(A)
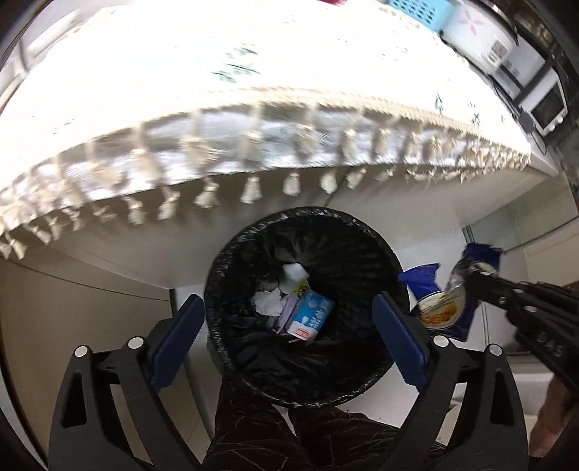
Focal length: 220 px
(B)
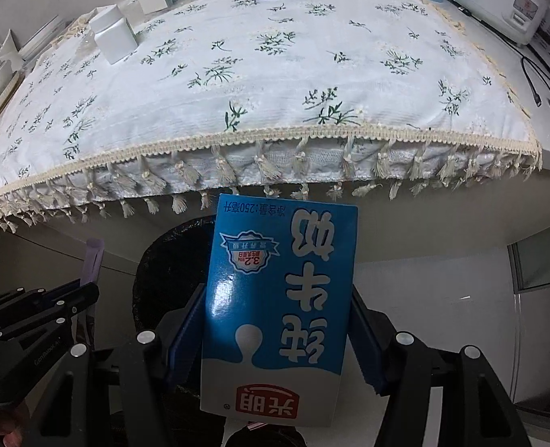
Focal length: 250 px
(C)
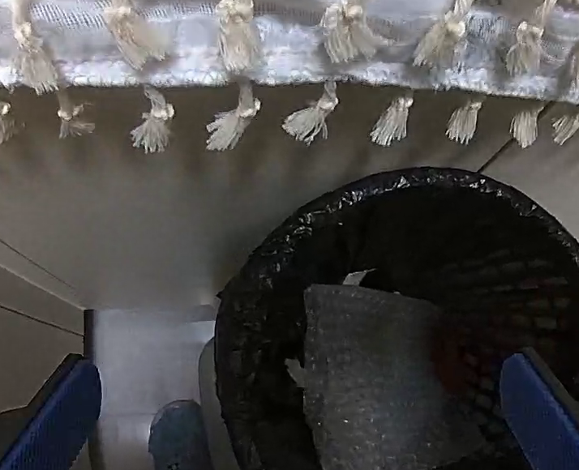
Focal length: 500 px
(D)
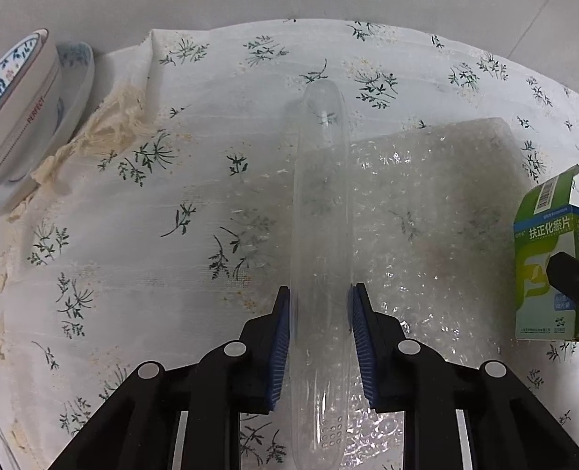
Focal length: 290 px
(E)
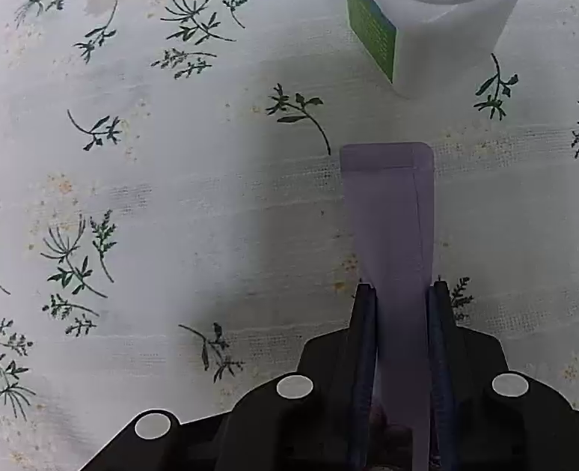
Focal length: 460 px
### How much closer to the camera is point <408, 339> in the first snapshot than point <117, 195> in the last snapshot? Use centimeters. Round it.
9

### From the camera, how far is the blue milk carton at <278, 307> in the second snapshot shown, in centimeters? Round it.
10

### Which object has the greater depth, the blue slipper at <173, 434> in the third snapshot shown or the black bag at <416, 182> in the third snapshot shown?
blue slipper

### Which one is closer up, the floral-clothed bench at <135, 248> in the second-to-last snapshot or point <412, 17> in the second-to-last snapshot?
floral-clothed bench at <135, 248> in the second-to-last snapshot

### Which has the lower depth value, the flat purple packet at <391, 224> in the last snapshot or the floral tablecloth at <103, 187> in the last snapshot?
flat purple packet

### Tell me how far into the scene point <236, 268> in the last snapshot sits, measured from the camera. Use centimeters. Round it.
15

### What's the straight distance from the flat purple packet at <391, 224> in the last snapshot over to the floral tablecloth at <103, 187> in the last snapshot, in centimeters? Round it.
10

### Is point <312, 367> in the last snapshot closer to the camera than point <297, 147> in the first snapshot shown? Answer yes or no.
Yes.

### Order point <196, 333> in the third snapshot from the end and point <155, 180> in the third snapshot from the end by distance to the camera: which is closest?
point <155, 180> in the third snapshot from the end

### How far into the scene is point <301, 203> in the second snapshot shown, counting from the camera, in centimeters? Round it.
11

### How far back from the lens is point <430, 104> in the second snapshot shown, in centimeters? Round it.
14

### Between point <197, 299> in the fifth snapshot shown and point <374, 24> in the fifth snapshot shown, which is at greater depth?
point <197, 299> in the fifth snapshot shown

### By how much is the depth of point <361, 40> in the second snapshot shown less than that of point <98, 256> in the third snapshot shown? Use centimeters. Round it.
30

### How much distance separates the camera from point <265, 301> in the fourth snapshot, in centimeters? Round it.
15

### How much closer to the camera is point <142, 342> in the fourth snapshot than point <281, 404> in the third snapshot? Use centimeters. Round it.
17

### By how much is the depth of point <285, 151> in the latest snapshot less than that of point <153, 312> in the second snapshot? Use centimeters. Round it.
19

